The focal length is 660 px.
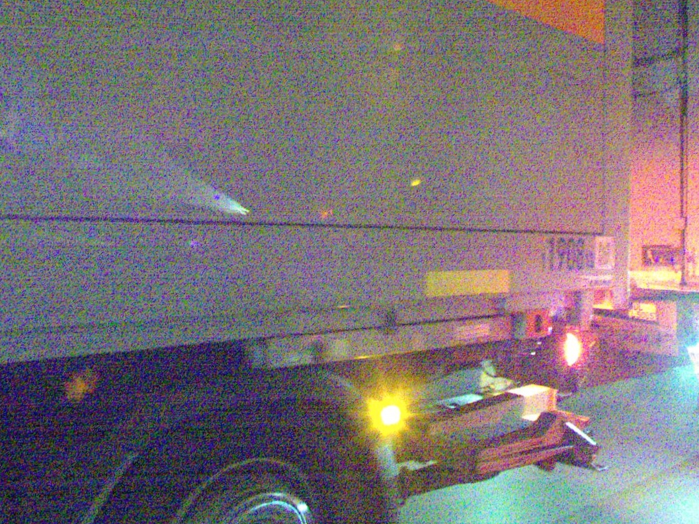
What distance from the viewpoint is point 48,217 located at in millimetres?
1622

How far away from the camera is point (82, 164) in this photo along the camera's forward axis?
5.53 feet

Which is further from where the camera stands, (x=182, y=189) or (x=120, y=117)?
(x=182, y=189)

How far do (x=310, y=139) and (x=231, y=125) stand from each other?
0.29 meters

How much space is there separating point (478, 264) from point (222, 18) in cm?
134

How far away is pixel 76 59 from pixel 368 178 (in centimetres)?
98

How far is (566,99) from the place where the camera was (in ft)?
9.81

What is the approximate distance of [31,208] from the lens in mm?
1624

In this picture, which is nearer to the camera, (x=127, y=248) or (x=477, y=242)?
(x=127, y=248)

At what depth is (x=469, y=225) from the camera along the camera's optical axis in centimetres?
256

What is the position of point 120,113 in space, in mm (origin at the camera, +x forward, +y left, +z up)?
(1722, 588, 369)

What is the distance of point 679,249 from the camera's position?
184 inches

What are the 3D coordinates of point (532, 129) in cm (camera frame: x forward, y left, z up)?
(282, -81, 56)

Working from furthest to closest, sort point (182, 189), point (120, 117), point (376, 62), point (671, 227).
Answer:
point (671, 227) → point (376, 62) → point (182, 189) → point (120, 117)

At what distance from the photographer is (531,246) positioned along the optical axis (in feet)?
9.28

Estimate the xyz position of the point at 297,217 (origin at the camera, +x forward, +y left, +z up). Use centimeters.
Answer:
(207, 16, 14)

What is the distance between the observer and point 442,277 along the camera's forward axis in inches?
97.5

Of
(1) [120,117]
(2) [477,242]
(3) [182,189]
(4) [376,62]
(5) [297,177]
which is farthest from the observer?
(2) [477,242]

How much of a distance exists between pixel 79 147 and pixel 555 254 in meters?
2.05

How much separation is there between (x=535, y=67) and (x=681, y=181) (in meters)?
2.42

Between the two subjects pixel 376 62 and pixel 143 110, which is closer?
pixel 143 110

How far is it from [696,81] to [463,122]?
2.93 m

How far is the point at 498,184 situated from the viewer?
2703mm
